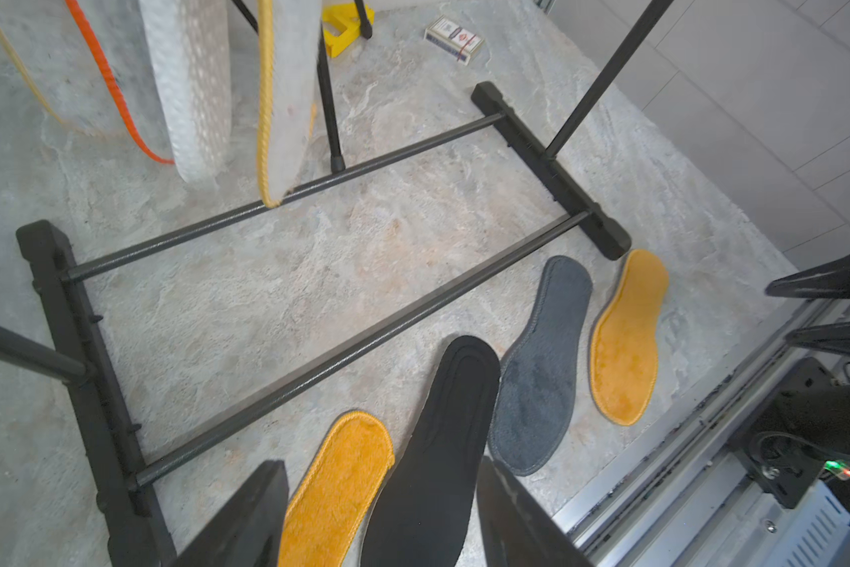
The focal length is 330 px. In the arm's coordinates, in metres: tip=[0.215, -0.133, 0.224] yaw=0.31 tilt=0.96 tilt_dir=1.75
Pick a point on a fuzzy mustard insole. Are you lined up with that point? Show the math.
Fuzzy mustard insole: pixel (624, 331)
Where the gripper would land if it went straight down: (338, 469)
Error right in the image ~ 0.337 m
Error up in the image ~ 0.139 m
Image right, in the arm's axes = (cos(yaw), sin(yaw)) = (cos(0.31), sin(0.31)) = (0.952, 0.305)
Image up, in the arm's axes = (-sin(yaw), cos(yaw)) = (-0.305, 0.952)
Move = error right * image right + error up * image up = 0.337 * (0.952, 0.305) + 0.139 * (-0.305, 0.952) = (0.278, 0.235) m
Target = tip + move = (0.215, -0.133) + (0.278, 0.235) = (0.493, 0.102) m
Length of the move = sqrt(0.278**2 + 0.235**2) = 0.364 m
Lined up (within 0.02 m)? 0.364 >= 0.02, so no
